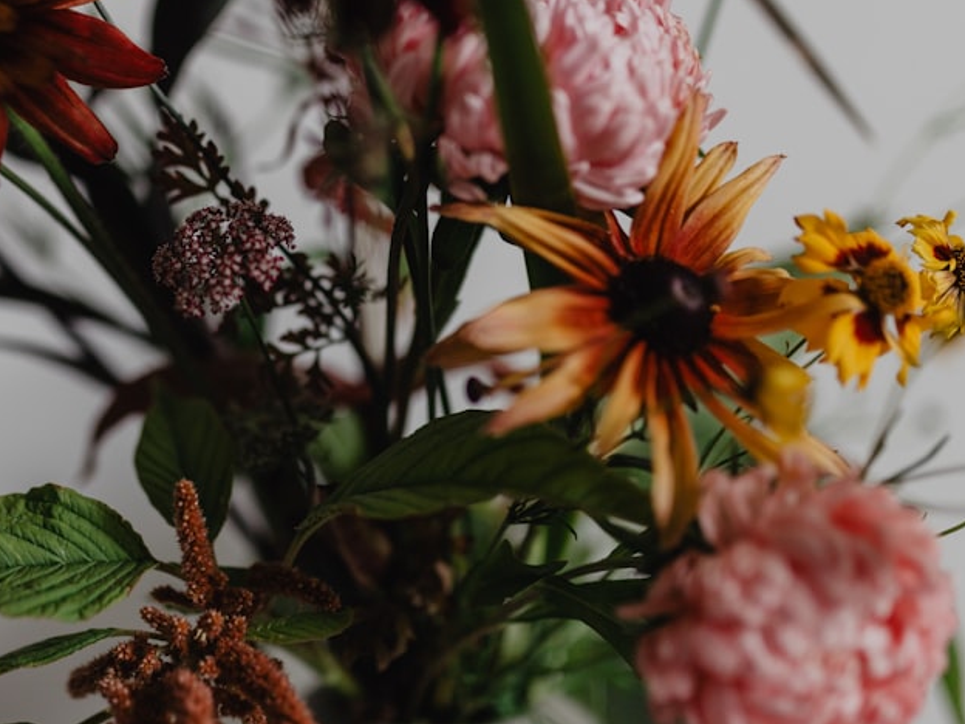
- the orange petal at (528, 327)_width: 1.2 centimeters
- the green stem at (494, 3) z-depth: 33.7 centimeters
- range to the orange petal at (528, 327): 36.9 centimeters
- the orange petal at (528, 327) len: 4.1 centimeters
